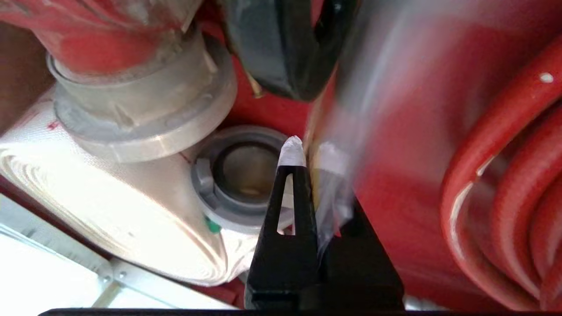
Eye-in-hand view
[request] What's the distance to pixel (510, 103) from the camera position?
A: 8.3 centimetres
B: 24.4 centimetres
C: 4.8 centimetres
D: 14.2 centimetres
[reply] D
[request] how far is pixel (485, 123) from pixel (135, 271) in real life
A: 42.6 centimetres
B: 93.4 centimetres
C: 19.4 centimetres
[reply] A
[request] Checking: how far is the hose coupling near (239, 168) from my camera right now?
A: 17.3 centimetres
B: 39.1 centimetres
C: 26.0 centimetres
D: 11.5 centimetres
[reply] C
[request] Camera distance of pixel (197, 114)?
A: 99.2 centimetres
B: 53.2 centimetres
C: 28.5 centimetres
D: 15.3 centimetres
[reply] D
